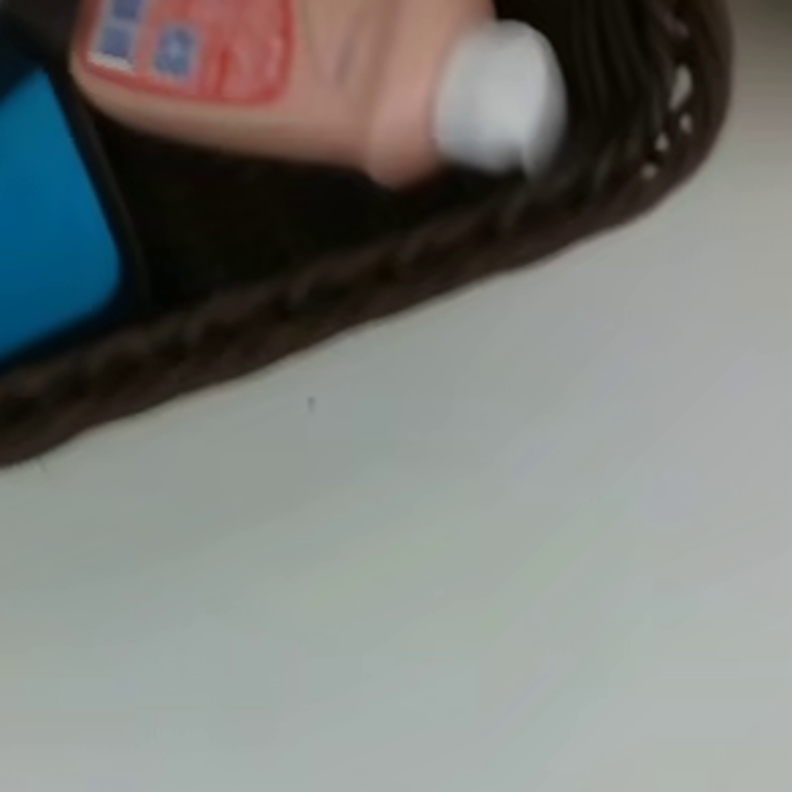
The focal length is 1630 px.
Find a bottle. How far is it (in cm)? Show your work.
Location: (382, 71)
Opposite edges: (77, 77), (560, 77)
Size in the image = 560 - 77 = 483 px
Physical size ≈ 9.9 cm
Depth = focal length · physical size / size in the image = 1630 · 9.9 / 483 = 33.4 cm
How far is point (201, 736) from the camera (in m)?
0.391
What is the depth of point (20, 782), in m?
0.389
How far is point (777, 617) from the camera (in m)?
0.399
